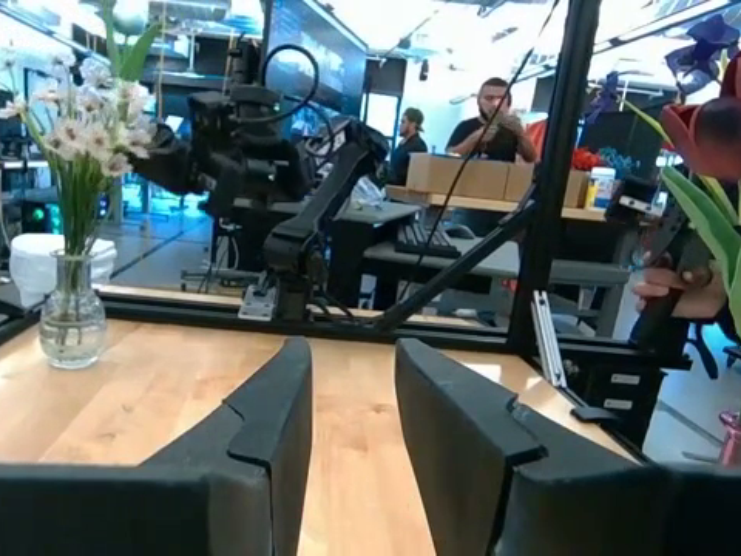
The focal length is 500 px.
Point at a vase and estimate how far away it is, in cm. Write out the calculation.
Position in the image: (73, 318)
Edges: (72, 255), (72, 368)
Span in pixels = 368 - 255 = 113 px
Actual span ≈ 13.2 cm
Depth = focal length × actual span / span in pixels = 500 × 13.2 / 113 = 58.4 cm
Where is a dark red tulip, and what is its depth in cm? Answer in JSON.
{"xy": [724, 132], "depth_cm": 21.3}
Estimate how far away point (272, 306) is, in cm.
83.5
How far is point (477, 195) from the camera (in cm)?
263.0
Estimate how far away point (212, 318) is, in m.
0.771
